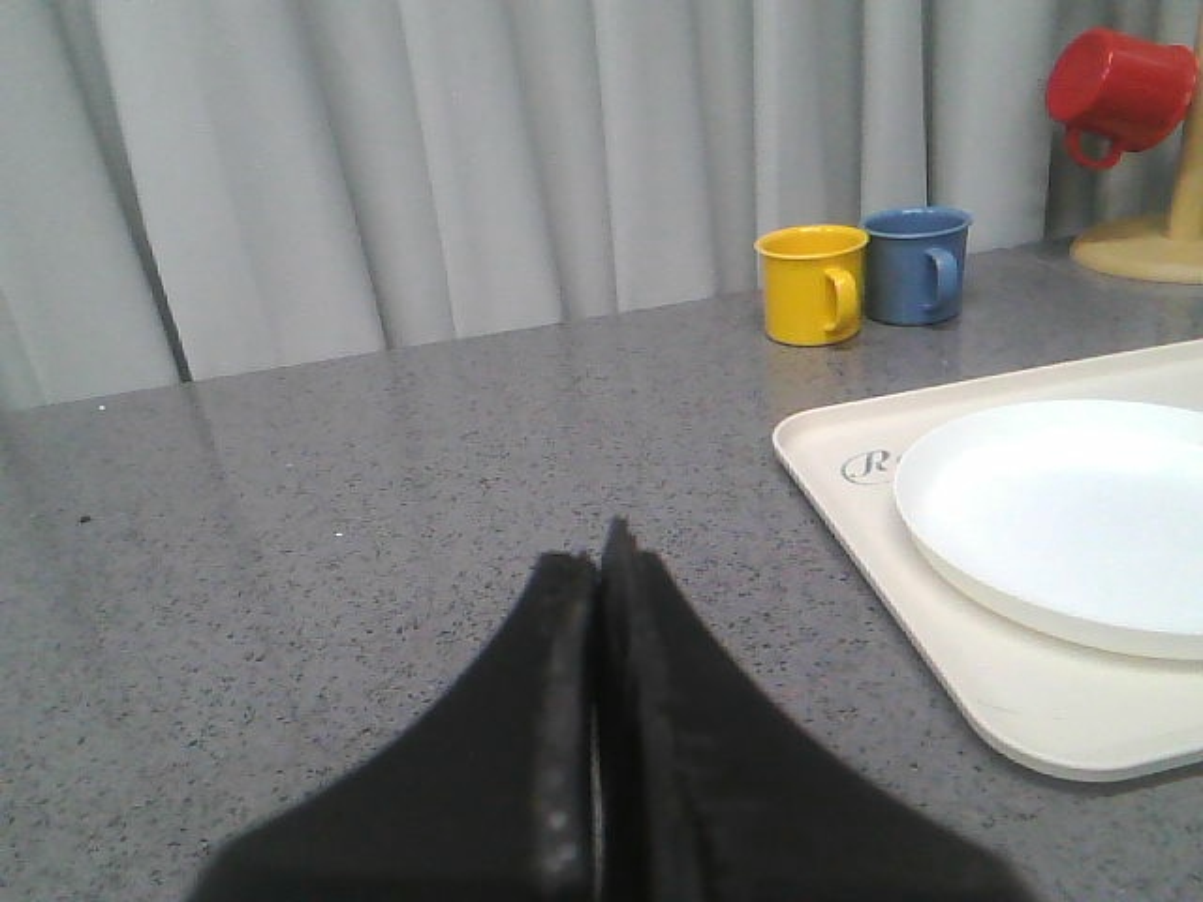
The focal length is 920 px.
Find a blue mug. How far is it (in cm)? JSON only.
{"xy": [916, 248], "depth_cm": 62.9}
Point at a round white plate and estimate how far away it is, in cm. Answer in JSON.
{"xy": [1055, 508], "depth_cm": 42.2}
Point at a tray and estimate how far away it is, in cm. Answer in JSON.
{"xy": [1079, 713], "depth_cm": 31.7}
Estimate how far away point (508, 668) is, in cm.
8.8
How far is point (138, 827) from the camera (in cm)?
32.5
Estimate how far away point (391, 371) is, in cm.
70.5
